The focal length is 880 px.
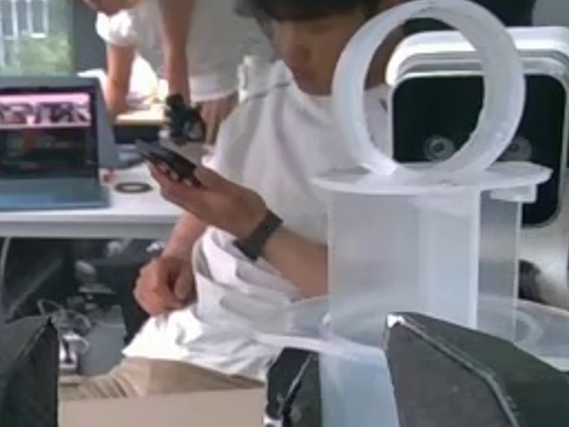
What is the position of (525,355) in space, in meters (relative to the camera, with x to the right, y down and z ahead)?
(0.022, 0.013, 0.085)

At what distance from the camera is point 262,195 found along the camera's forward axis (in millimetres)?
1095

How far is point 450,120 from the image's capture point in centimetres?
20.9

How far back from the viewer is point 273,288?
3.485 feet

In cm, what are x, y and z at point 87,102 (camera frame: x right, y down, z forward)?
(-37.4, -21.3, 165.2)

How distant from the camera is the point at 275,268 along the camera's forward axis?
103.9cm

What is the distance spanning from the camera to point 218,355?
3.500ft

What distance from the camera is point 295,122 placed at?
1099mm

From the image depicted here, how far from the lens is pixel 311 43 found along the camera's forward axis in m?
1.03

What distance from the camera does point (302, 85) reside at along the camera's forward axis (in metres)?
1.08

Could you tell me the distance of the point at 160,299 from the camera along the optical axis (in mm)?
1113
